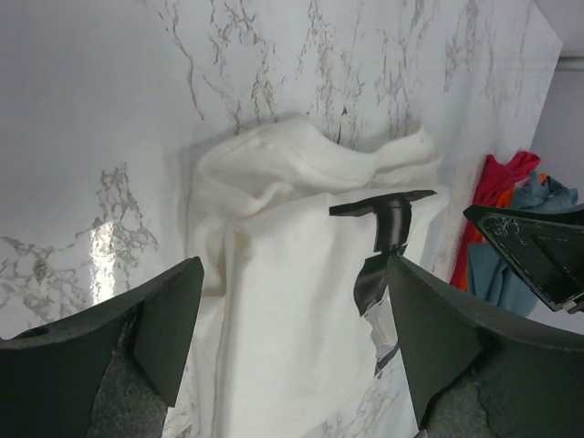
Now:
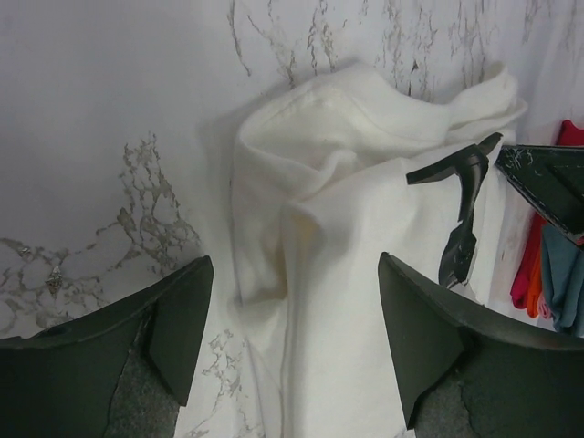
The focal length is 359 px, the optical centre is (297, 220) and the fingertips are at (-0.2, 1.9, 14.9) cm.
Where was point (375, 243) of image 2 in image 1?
[301, 260]
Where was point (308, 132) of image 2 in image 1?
[253, 166]
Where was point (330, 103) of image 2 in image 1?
[272, 146]
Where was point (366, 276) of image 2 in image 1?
[292, 285]
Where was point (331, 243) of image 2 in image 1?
[263, 256]
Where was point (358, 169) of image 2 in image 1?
[292, 198]
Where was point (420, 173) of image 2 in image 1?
[341, 208]
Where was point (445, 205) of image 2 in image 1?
[361, 237]
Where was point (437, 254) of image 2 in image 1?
[353, 276]
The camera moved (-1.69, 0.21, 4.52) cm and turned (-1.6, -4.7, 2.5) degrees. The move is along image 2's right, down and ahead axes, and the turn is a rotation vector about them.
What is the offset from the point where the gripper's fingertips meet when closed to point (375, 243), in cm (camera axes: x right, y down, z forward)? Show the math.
In image 1: (301, 260)
Lens distortion: small
Without the rotation = (301, 260) rotated by (1.6, 4.7, -2.5) degrees = (332, 249)
Parallax in x = 332 − 375 = -43 px
Pixels from centre = 332 − 297 = 35 px
Depth = (focal length × move right − pixels from centre × move ahead) ÷ parallax = (359 × (-1.69) − 35 × 4.52) ÷ (-43) = (-606.71 − 158.2) ÷ (-43) = -764.91 ÷ (-43) = 17.8 cm
Right of the camera = (x − centre x) × depth ÷ focal length = (375 − 297) × 17.8 ÷ 359 = 3.9 cm
Down from the camera = (y − centre y) × depth ÷ focal length = (243 − 220) × 17.8 ÷ 359 = 1.1 cm
From the fingertips = (right, down, depth) − fingertips = (3.9, 1.1, 17.8) − (-0.2, 1.9, 14.9) = (4.1, -0.8, 2.9) cm
Between the fingers? no
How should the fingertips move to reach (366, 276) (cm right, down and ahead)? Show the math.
In image 1: (292, 285)
Lens distortion: small
Without the rotation = (292, 285) rotated by (1.6, 4.7, -2.5) degrees = (324, 274)
Parallax in x = 324 − 366 = -42 px
Pixels from centre = 324 − 297 = 27 px
Depth = (focal length × move right − pixels from centre × move ahead) ÷ parallax = (359 × (-1.69) − 27 × 4.52) ÷ (-42) = (-606.71 − 122.04) ÷ (-42) = -728.75 ÷ (-42) = 17.4 cm
Right of the camera = (x − centre x) × depth ÷ focal length = (366 − 297) × 17.4 ÷ 359 = 3.3 cm
Down from the camera = (y − centre y) × depth ÷ focal length = (276 − 220) × 17.4 ÷ 359 = 2.7 cm
From the fingertips = (right, down, depth) − fingertips = (3.3, 2.7, 17.4) − (-0.2, 1.9, 14.9) = (3.5, 0.8, 2.5) cm
Between the fingers? no
